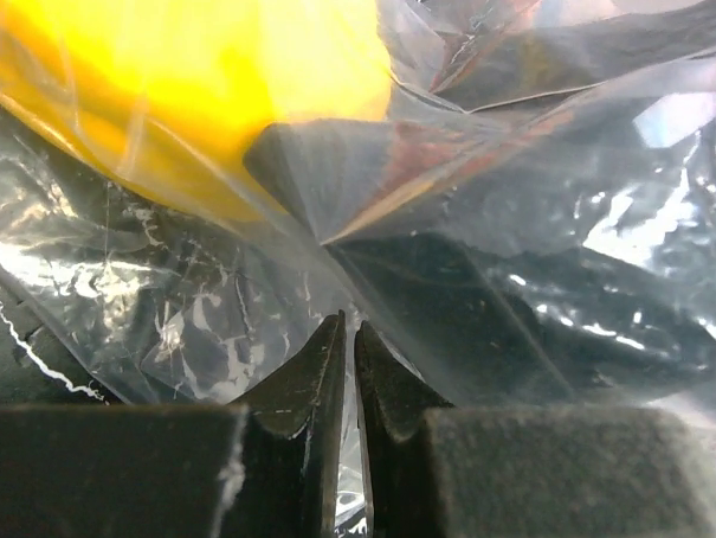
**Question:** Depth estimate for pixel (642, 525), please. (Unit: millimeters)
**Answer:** roughly 29 mm

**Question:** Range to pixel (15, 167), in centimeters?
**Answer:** roughly 11.1 cm

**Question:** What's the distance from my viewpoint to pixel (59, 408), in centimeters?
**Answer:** roughly 3.4 cm

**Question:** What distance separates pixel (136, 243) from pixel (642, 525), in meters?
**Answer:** roughly 0.135 m

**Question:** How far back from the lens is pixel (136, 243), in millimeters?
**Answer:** roughly 133 mm

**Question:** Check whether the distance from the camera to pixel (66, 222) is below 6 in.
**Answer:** yes

